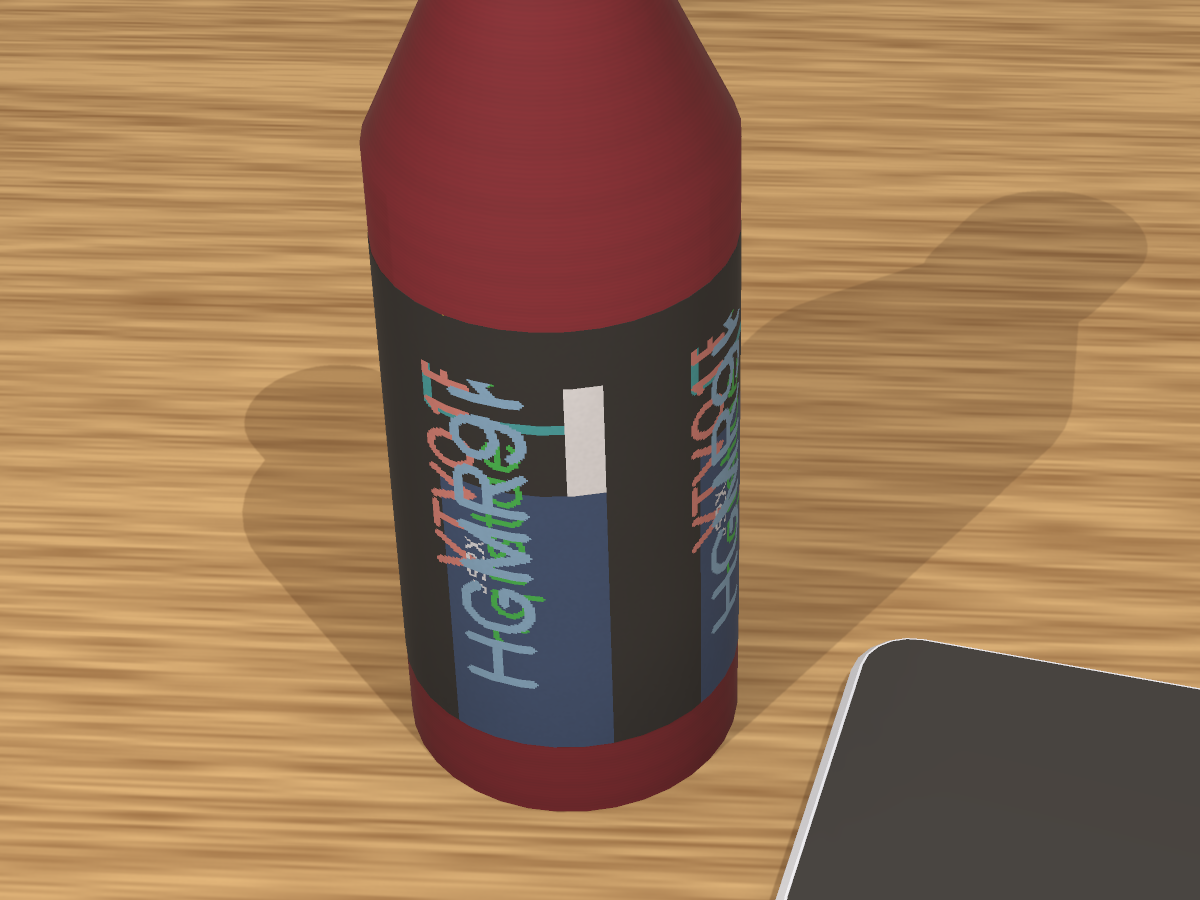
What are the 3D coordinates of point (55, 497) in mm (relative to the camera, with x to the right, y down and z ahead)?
(-103, 9, 527)

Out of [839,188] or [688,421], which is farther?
[839,188]

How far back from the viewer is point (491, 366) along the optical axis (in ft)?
1.325

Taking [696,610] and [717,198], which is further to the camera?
[696,610]

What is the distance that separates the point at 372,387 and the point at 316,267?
4.4 centimetres

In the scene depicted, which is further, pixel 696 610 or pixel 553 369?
pixel 696 610

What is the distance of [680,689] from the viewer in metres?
0.451

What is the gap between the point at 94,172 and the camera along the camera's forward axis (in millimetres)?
615

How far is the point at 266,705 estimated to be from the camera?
48.1cm

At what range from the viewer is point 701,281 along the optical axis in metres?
0.405

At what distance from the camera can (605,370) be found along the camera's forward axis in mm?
404

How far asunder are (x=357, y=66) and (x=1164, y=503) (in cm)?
23.0

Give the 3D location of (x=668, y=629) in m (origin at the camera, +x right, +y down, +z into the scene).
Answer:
(0.011, 0.028, 0.441)

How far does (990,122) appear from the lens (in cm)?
62.2

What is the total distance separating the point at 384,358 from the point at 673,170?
0.060 meters

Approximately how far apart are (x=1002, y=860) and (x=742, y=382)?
0.462 feet

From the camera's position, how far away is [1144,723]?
0.461 metres

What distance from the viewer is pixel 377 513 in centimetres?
52.1

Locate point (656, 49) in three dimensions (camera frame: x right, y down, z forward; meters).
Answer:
(0.008, -0.056, 0.389)

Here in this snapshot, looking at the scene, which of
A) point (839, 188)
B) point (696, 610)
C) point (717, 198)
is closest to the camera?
point (717, 198)

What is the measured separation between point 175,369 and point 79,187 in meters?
0.073

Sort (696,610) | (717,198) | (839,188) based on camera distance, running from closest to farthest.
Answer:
1. (717,198)
2. (696,610)
3. (839,188)
